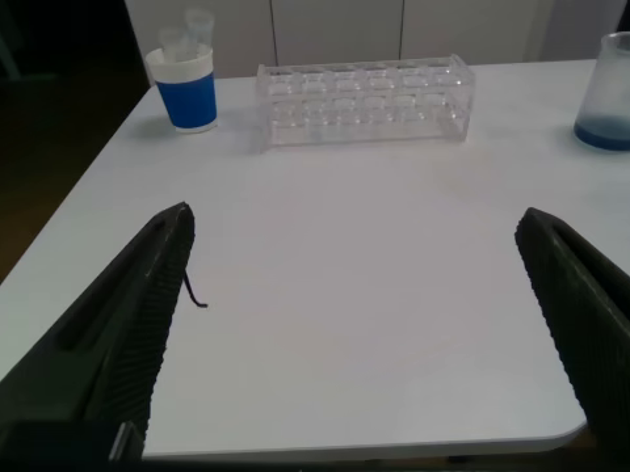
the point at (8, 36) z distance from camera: 286.1 cm
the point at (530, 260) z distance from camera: 11.1 cm
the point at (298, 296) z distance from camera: 32.4 cm
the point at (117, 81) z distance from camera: 274.7 cm
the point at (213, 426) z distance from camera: 25.3 cm
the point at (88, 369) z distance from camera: 6.8 cm
